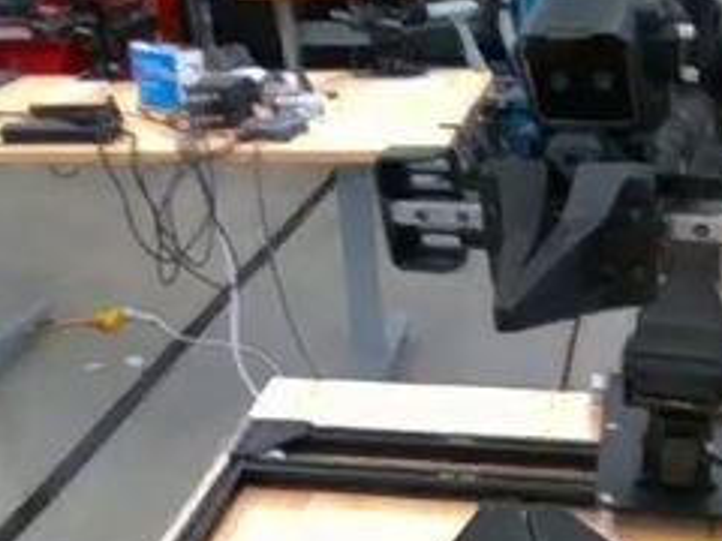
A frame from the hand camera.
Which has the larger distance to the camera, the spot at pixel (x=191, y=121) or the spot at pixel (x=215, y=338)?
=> the spot at pixel (x=215, y=338)
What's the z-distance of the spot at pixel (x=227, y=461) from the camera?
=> 0.84 metres
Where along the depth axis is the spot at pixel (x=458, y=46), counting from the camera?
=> 3.23 metres
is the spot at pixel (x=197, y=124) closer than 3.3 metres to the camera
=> yep
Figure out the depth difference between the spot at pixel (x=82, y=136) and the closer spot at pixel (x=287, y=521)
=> 1.43 metres
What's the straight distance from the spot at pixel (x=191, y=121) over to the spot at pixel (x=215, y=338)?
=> 0.99 metres
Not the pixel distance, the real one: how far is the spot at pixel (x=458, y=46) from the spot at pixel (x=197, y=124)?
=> 1.29 metres
